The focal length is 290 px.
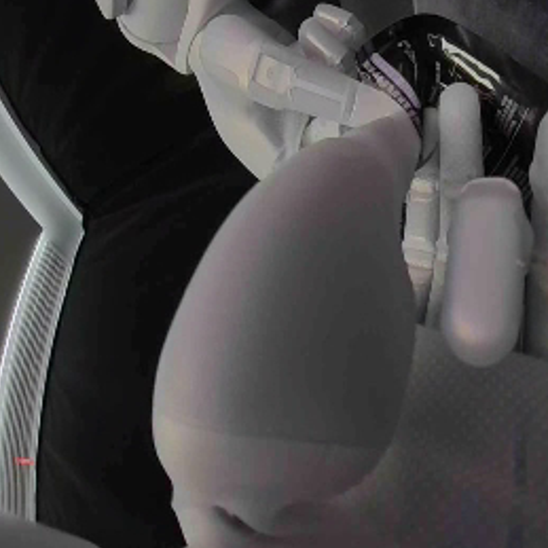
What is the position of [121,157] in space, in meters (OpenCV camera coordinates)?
(-0.705, -0.368, 1.200)

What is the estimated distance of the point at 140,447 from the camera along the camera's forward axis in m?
0.881

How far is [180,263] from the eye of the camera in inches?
43.30

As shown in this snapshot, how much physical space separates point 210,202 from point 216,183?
80mm

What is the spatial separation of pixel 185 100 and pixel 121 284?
64.0cm

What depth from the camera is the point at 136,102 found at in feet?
3.497

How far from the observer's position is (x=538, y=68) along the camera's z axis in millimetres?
85

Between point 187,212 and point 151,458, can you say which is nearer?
point 151,458

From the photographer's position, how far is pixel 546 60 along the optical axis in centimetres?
7.7

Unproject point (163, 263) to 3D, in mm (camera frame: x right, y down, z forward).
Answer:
(-430, -19, 1121)

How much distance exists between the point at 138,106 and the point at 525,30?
129.2cm

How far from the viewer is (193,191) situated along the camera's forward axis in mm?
1215

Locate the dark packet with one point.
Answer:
(453, 77)

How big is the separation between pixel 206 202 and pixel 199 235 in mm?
128

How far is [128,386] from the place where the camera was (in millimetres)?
969

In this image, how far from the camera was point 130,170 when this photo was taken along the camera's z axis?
1249mm
